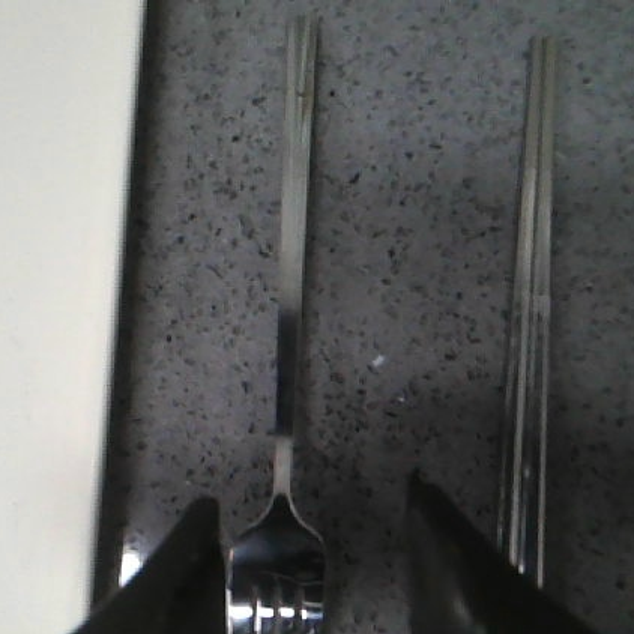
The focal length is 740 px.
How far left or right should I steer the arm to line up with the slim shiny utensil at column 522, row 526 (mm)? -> 55 mm to the right or so.
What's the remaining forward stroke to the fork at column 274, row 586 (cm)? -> About 5 cm.
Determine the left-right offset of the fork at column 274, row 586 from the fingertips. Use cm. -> Estimate: 1 cm to the left.
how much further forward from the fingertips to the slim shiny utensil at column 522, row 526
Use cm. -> 7 cm or so.
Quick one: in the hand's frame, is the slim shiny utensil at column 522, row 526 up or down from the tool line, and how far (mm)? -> You'd move 43 mm down.
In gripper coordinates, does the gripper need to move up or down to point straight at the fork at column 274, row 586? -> It's down.
